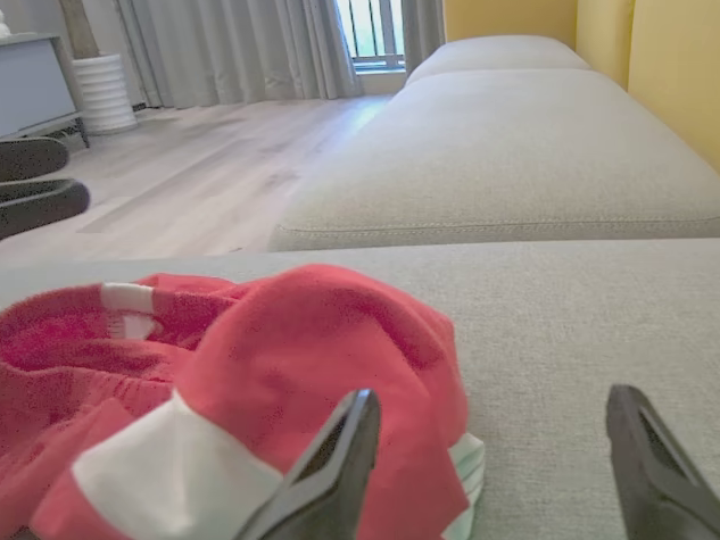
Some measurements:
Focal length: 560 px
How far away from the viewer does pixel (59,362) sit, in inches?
10 inches

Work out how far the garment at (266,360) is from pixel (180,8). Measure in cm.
415 centimetres

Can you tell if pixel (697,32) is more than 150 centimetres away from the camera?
no

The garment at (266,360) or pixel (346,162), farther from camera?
pixel (346,162)

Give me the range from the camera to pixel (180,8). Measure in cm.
386 centimetres

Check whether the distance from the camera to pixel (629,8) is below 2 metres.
yes

